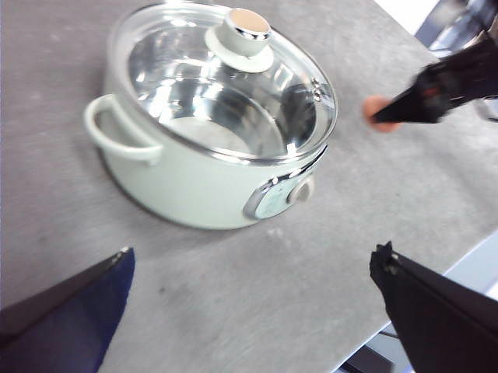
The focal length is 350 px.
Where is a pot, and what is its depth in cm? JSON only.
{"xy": [215, 112], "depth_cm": 49.0}
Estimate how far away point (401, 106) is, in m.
0.452
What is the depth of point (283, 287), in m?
0.398
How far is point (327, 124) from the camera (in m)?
0.387
